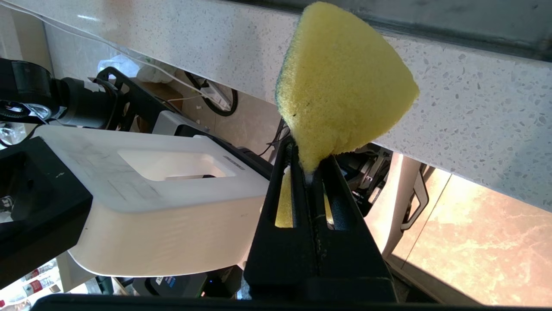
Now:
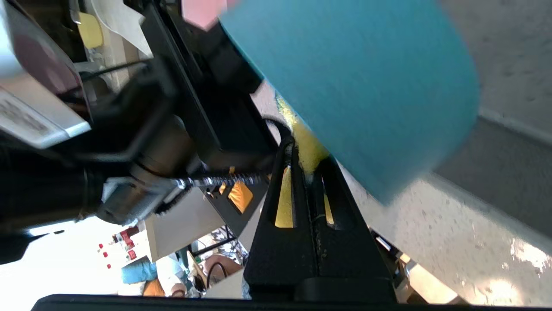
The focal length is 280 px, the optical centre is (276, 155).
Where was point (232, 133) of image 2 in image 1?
out of view
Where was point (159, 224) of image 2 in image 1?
hidden
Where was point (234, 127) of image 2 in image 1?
out of view
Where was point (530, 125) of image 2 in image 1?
[373, 12]
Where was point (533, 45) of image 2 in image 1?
out of view
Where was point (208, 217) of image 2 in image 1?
hidden
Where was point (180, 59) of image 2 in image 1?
out of view
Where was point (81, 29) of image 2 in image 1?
out of view
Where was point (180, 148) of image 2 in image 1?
out of view
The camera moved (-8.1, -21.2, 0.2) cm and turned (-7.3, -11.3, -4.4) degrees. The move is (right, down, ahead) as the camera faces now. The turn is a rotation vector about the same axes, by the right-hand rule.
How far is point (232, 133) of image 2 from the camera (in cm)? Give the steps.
In image 1: out of view, so can't triangulate
Estimated depth ≈ 15.2 cm
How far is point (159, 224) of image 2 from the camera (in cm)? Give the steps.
In image 1: hidden, so can't triangulate
Estimated depth ≈ 159.5 cm
